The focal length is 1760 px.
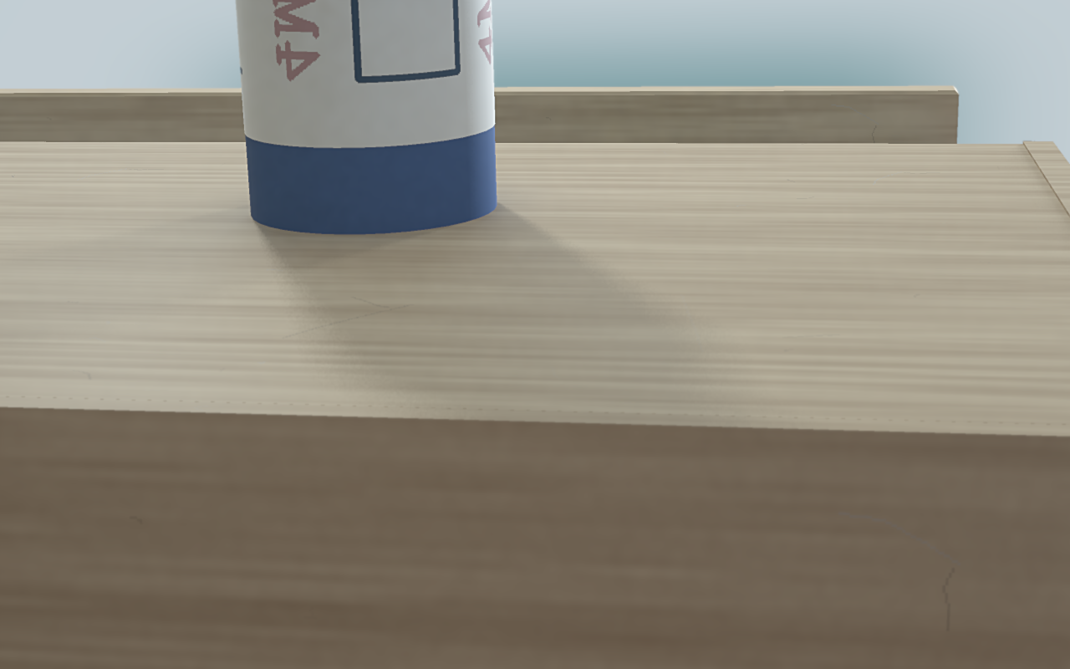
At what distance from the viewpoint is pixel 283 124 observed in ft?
0.983

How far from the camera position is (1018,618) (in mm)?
198

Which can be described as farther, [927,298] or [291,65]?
[291,65]

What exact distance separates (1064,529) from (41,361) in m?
0.130

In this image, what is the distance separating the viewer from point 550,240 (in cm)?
29.3

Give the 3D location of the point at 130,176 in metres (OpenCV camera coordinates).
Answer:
(-0.083, -0.033, 0.361)

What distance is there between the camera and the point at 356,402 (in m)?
0.210

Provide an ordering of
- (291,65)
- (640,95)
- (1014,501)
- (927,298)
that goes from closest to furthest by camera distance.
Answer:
1. (1014,501)
2. (927,298)
3. (291,65)
4. (640,95)

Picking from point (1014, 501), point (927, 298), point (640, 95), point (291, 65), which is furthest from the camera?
point (640, 95)

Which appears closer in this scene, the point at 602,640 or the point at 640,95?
the point at 602,640

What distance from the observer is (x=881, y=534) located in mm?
198

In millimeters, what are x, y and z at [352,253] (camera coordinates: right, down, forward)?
(-30, -13, 287)

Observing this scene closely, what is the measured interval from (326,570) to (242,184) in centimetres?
15.3

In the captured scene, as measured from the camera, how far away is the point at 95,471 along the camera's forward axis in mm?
212

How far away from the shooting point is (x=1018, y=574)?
197mm

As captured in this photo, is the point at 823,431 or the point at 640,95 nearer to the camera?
the point at 823,431

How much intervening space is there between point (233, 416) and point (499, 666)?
4.4 centimetres

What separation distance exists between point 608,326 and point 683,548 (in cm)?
4.6

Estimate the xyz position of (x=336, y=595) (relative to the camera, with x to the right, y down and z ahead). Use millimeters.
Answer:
(-24, 31, 211)

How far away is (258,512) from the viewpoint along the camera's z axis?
0.689 ft

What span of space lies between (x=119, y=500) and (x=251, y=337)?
0.115ft

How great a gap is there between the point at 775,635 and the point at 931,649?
0.018 meters

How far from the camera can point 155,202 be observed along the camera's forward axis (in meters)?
0.332
